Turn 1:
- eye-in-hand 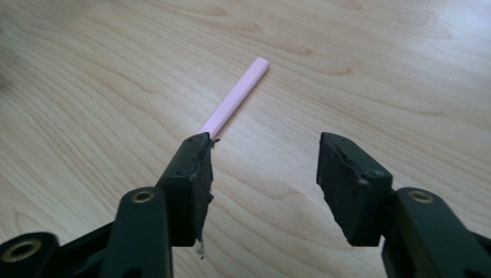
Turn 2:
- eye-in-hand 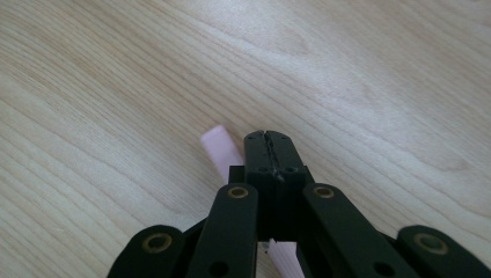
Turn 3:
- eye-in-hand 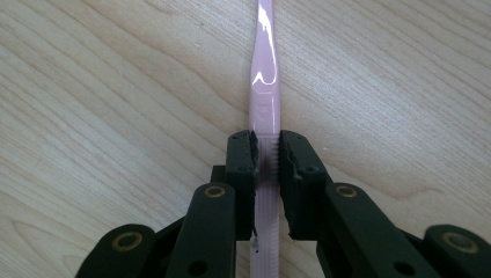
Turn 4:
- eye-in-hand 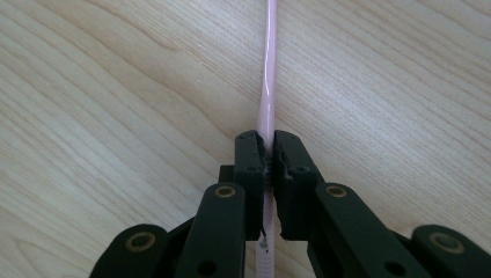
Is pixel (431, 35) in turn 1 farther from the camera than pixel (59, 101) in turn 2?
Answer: Yes.
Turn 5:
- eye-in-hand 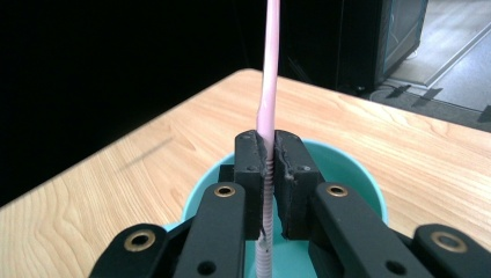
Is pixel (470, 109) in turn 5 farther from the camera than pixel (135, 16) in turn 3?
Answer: Yes.
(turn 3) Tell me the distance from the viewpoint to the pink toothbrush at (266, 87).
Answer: 0.095 m.
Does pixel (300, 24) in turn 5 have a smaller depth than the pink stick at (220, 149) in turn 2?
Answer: No.
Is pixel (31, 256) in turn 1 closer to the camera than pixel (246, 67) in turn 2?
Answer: Yes.
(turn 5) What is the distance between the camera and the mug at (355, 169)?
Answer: 0.120 m.
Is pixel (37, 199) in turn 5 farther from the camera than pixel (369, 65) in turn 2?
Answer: Yes.
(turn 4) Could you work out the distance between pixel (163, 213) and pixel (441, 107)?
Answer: 0.133 m.
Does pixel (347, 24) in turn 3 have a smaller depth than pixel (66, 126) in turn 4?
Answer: Yes.
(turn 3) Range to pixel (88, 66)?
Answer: 0.113 m.
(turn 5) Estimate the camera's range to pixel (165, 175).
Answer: 0.296 m.
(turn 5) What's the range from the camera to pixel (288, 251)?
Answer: 0.192 m.
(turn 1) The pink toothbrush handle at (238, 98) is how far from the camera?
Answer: 0.185 m.
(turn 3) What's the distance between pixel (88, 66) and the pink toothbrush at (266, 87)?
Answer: 0.082 m.
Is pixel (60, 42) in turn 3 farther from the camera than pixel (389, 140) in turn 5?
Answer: No.
